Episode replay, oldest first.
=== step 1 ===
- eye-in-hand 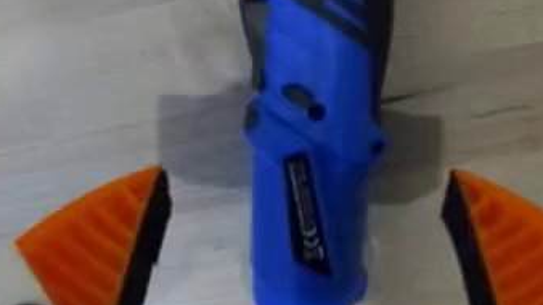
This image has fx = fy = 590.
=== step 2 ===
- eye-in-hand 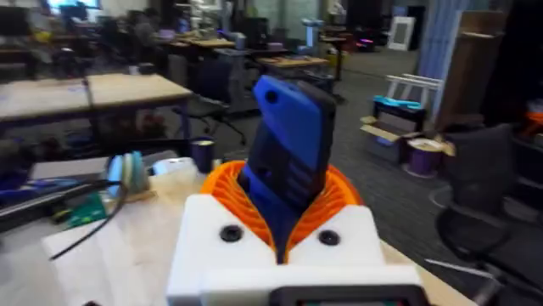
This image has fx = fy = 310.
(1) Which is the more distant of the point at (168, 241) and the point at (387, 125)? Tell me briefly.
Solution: The point at (387, 125) is the farther one.
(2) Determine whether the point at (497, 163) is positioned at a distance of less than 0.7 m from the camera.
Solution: no
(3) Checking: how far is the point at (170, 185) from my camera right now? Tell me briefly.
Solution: The depth is 0.913 m.
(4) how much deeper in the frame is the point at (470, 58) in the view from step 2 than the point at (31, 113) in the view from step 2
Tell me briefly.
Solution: Around 1.320 m deeper.
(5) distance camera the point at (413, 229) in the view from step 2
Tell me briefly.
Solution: I'd say 2.194 m.
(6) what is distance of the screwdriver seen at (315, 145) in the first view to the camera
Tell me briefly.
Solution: About 0.224 m.
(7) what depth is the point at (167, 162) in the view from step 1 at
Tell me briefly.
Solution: That's 0.271 m.
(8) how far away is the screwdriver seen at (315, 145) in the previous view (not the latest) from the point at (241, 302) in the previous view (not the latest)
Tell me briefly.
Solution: Around 0.105 m.
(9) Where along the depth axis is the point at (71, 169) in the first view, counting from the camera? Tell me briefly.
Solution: The point at (71, 169) in the first view sits about 0.275 m away.
